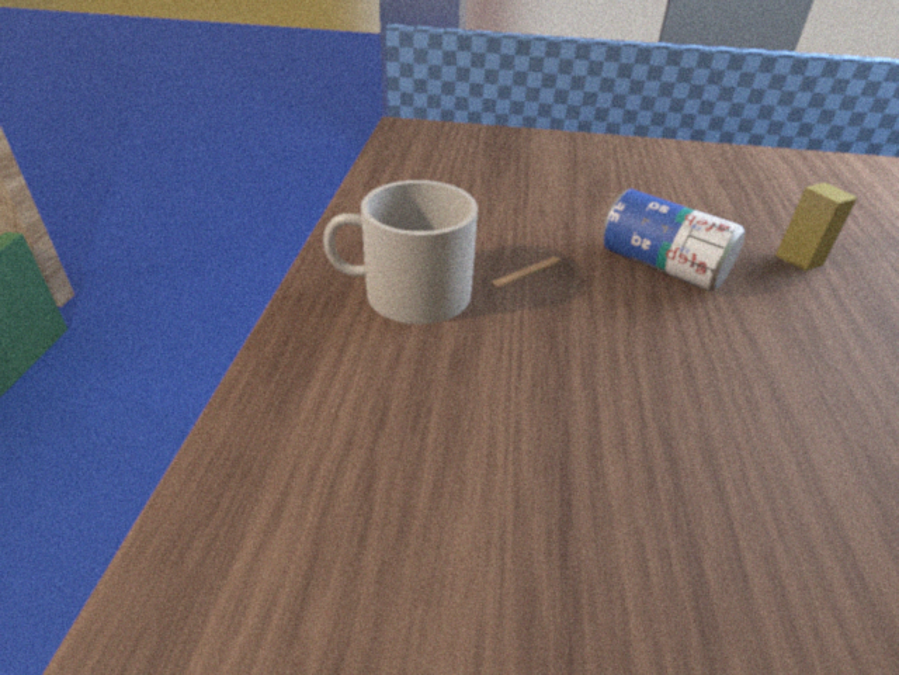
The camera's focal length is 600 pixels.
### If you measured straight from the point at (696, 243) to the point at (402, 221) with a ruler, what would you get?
27.7 centimetres

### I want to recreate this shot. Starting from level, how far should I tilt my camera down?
39°

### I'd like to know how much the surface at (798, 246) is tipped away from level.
90°

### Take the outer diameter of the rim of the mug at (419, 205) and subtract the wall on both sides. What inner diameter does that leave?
9.1 centimetres

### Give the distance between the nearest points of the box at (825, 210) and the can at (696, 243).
7.9 centimetres

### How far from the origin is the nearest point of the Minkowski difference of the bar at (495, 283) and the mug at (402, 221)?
2.3 centimetres

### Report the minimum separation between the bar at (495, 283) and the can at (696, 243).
4.8 centimetres

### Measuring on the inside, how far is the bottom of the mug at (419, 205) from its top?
8.9 centimetres

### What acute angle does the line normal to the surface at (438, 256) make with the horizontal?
0°

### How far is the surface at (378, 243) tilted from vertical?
0°

